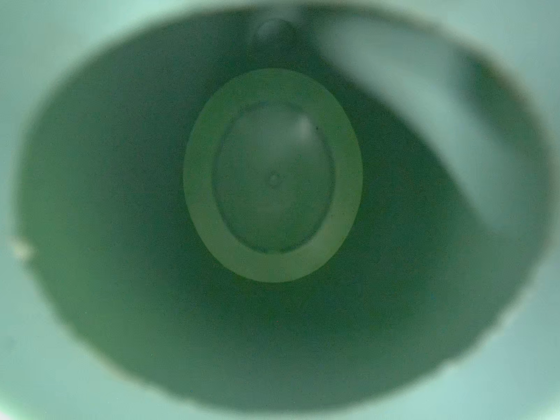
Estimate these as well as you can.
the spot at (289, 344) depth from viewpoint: 45 millimeters
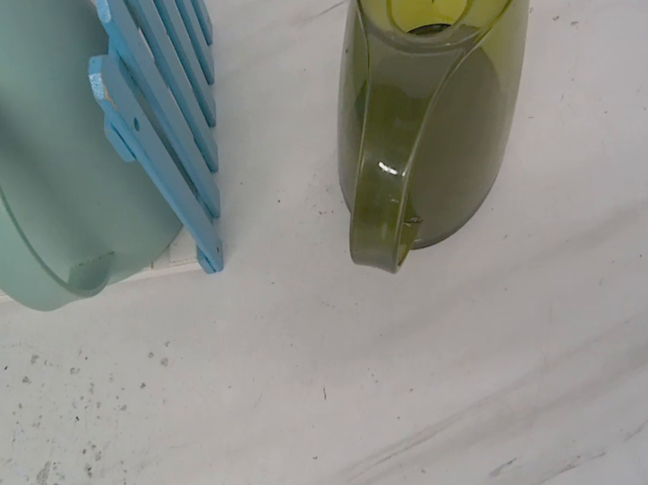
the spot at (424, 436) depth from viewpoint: 300 millimeters
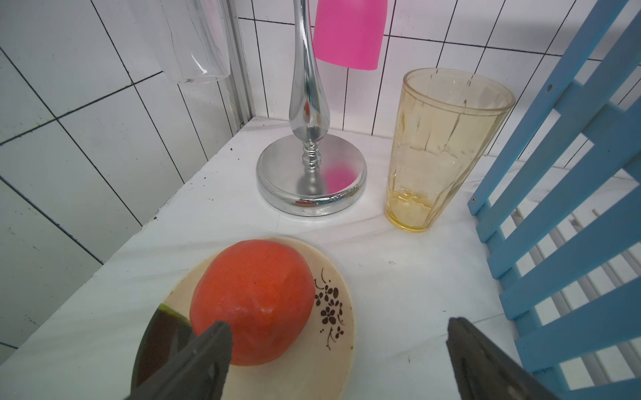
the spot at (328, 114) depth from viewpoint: 241 millimeters
